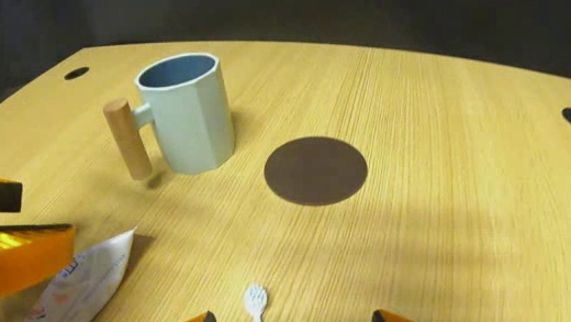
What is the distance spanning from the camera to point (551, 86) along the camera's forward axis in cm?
38.8

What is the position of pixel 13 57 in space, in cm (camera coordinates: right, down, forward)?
(-66.8, -29.1, 63.3)

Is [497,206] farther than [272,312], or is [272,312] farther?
[497,206]

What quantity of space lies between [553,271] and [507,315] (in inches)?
2.31

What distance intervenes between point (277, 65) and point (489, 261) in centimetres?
37.2

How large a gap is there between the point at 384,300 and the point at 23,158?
0.411 meters

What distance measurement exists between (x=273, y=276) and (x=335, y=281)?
39mm

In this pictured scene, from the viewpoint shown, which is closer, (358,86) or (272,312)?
(272,312)

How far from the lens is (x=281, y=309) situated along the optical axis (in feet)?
0.620

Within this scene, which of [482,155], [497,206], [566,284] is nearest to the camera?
[566,284]

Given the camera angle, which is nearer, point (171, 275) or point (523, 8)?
point (171, 275)

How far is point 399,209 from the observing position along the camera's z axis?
24.5 cm

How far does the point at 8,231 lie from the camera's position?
0.150 metres

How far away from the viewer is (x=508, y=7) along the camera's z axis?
1.150 ft

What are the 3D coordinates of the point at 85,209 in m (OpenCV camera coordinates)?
(-0.172, 0.046, 0.263)

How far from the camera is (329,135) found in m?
0.323

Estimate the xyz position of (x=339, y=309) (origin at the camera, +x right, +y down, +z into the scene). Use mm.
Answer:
(32, 98, 186)

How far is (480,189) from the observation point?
0.253 metres

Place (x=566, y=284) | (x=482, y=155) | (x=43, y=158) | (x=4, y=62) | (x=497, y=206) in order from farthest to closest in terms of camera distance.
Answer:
1. (x=4, y=62)
2. (x=43, y=158)
3. (x=482, y=155)
4. (x=497, y=206)
5. (x=566, y=284)

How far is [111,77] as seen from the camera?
0.487 m

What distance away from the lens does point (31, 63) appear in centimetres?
65.9

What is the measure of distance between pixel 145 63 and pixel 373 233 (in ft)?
1.547

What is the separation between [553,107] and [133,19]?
0.701 metres
